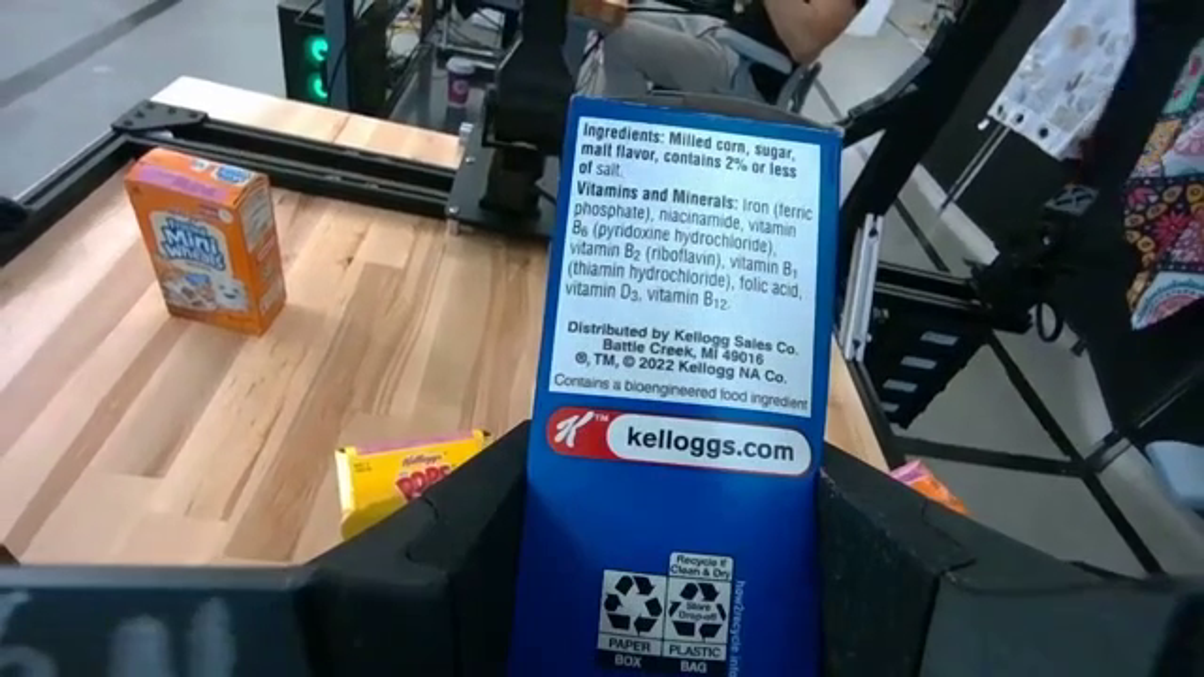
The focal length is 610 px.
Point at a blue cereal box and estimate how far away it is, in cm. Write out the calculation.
Pixel: (670, 576)
Endpoints: (537, 386), (824, 398)
Size in the image = √((824 − 537)² + (398 − 386)²) = 287 px
True size ≈ 4.1 cm
Distance = focal length × true size / size in the image = 610 × 4.1 / 287 = 8.7 cm
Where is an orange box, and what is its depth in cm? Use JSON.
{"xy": [202, 200], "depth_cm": 38.9}
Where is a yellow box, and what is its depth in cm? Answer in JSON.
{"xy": [390, 471], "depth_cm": 27.5}
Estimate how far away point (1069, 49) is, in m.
2.731
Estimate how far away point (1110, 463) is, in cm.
208.7
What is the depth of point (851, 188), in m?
0.636
